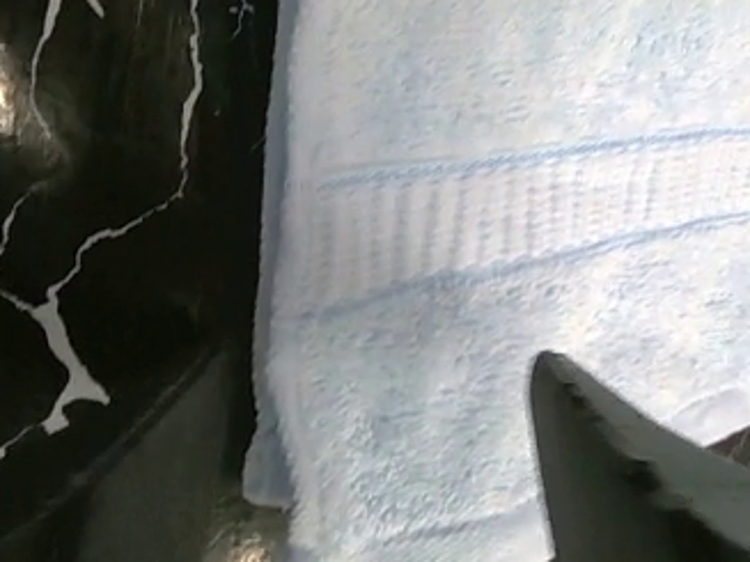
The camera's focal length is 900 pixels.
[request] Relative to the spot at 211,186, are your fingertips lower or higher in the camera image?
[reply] lower
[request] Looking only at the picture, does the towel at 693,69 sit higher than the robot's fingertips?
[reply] yes
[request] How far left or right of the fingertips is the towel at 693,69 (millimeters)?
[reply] 64 right
